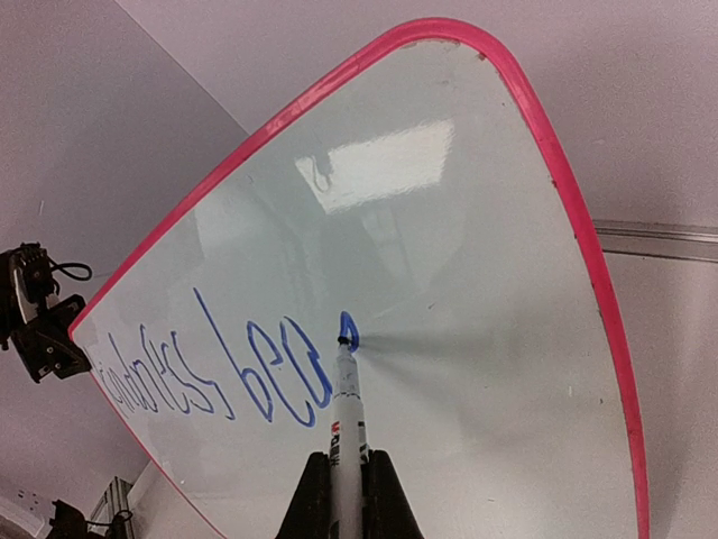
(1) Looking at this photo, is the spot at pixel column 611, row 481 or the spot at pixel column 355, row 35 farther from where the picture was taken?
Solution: the spot at pixel column 355, row 35
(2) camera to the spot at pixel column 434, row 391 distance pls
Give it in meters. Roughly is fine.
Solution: 0.13 m
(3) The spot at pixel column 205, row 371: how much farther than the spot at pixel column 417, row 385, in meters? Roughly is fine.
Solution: 0.07 m
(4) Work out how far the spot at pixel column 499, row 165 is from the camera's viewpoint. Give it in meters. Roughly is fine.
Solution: 0.09 m
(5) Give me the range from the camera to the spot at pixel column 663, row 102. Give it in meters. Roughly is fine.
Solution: 0.22 m
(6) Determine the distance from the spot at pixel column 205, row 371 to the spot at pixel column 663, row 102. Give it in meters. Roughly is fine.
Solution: 0.39 m
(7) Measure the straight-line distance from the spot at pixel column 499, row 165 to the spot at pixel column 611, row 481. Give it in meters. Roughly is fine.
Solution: 0.13 m
